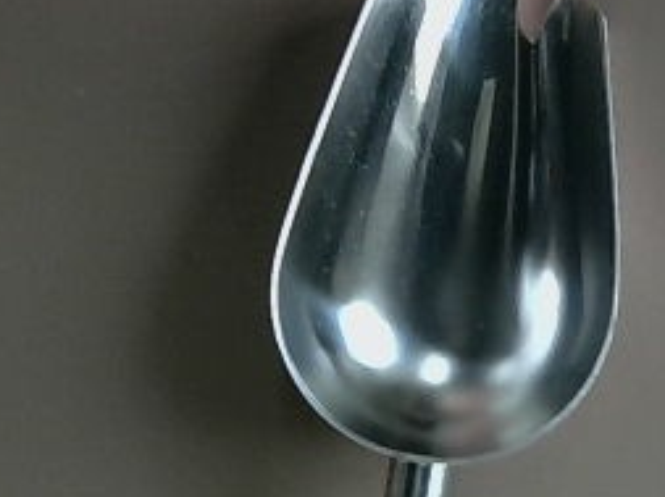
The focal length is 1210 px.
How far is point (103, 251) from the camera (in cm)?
38.9
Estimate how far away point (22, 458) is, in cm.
39.5
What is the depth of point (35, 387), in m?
0.39
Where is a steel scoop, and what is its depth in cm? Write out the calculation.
Location: (442, 274)
Endpoints: (298, 385), (590, 385)
Size in pixels = 590 - 298 = 292 px
Real size ≈ 8.2 cm
Depth = focal length * real size / size in pixels = 1210 * 8.2 / 292 = 34.0 cm
